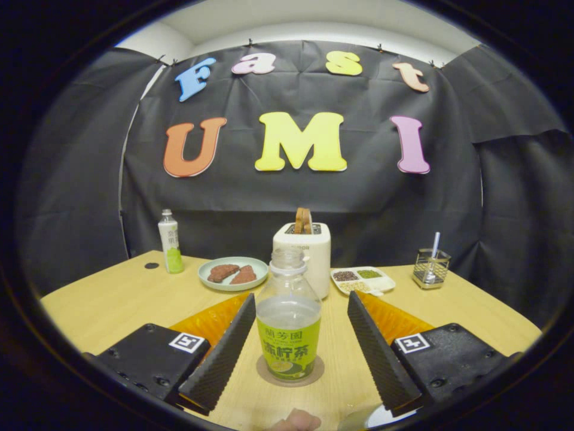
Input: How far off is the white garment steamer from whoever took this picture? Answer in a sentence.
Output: I can't tell, because I don't see any white garment steamer.
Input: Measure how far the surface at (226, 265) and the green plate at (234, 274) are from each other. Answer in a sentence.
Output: The distance is about 55 millimetres.
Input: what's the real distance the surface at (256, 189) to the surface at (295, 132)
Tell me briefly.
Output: 297 millimetres or so.
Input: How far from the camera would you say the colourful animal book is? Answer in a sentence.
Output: There isn't a colourful animal book in this view.
